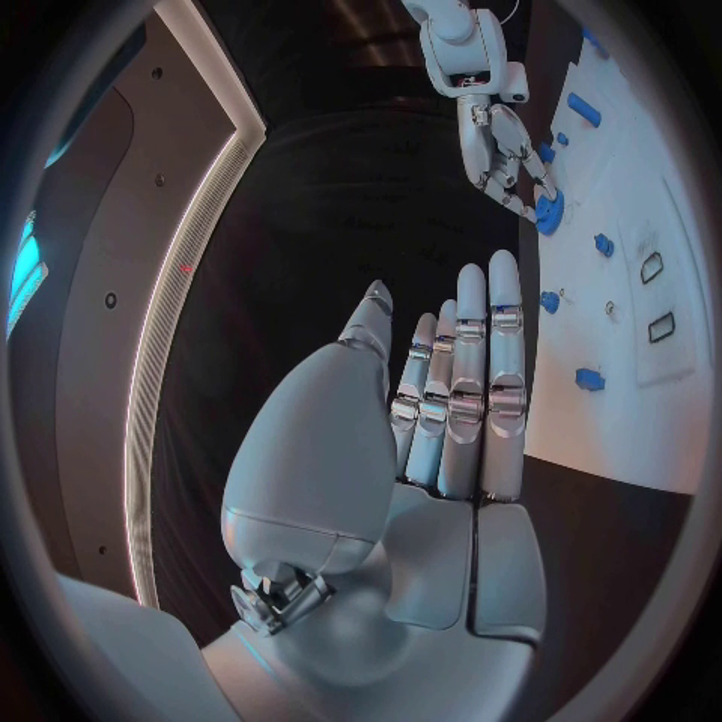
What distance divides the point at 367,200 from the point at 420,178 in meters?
0.204

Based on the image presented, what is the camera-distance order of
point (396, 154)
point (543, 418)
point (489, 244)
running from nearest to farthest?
point (543, 418), point (489, 244), point (396, 154)

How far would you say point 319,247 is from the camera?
2.163ft

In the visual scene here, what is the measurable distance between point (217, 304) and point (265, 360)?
0.409 metres

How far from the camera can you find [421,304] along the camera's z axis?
53.1 cm

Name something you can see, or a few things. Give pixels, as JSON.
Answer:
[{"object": "gear", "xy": [548, 211]}]

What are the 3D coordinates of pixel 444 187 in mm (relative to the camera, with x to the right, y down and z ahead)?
(274, -477, 579)

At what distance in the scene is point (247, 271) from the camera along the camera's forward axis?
2.439 feet

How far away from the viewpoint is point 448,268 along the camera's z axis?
52.8 centimetres

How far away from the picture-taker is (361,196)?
2.161 feet

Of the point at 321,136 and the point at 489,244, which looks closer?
the point at 489,244

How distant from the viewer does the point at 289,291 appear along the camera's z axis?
0.656m

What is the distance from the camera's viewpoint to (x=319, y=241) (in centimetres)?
66.5

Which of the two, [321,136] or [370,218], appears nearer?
[370,218]

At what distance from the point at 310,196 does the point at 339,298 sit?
443 mm

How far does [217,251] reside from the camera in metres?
0.856

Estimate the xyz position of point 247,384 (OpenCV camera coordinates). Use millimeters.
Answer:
(-400, 64, 635)

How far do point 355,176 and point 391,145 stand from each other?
0.209 metres
